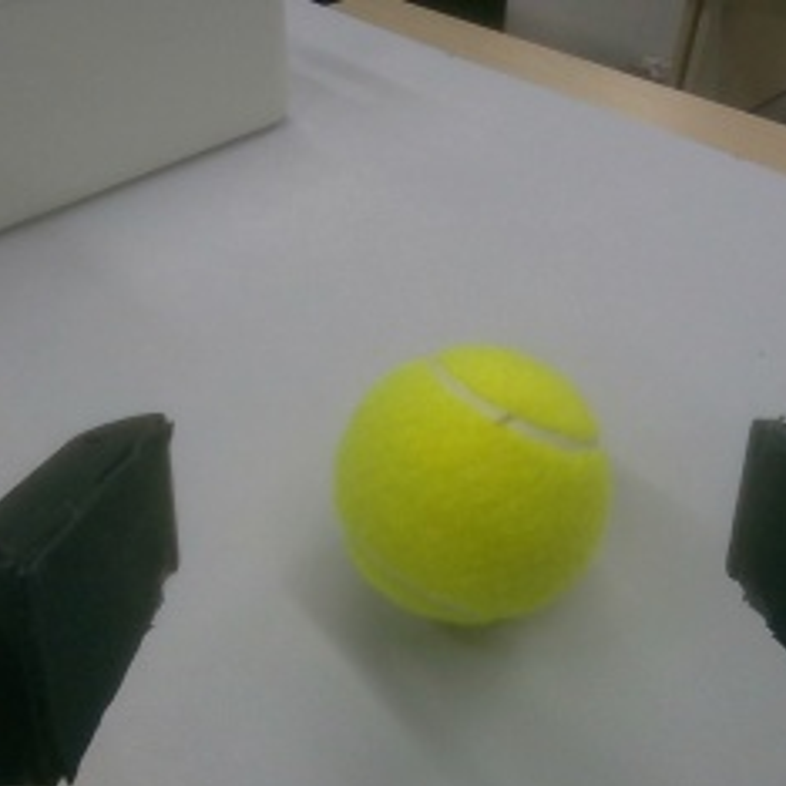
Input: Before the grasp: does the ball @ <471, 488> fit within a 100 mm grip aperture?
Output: Yes.
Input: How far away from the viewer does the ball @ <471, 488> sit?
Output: Roughly 15.3 cm.
